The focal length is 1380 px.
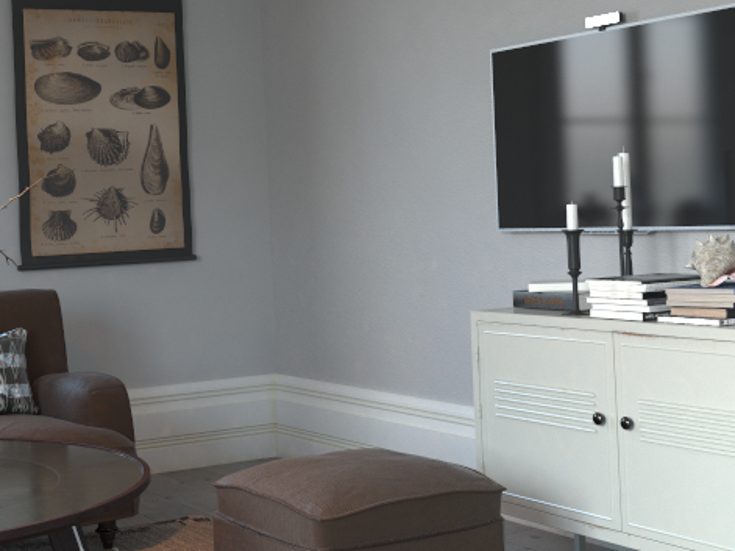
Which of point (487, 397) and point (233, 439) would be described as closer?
point (487, 397)

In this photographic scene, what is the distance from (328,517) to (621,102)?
1710 millimetres

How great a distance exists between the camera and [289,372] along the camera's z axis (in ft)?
19.6

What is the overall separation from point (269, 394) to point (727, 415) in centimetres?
299

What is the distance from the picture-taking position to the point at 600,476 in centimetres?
367

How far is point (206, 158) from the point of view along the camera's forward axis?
19.2 ft

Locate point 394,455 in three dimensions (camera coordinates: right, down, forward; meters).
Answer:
(0.06, 0.46, 3.58)

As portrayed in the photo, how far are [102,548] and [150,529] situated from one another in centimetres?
28

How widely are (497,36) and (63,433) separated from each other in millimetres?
1940

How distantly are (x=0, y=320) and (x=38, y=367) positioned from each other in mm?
213

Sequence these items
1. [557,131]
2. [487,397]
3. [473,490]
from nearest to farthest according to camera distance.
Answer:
[473,490], [487,397], [557,131]

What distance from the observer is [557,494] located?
3810mm

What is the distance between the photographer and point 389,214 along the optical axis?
5.28m

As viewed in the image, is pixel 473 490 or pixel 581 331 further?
pixel 581 331

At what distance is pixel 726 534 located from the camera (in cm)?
334

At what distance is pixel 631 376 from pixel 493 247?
4.26ft

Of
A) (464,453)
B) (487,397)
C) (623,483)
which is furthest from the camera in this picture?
(464,453)

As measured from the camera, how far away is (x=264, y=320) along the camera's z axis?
237 inches

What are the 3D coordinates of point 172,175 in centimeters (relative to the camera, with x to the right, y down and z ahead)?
(-81, -42, 573)

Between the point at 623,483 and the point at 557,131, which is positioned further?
the point at 557,131

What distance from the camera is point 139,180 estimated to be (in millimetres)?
5643

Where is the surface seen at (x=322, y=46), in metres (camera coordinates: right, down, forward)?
(-0.18, -0.93, 5.60)

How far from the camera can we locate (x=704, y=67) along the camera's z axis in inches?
154
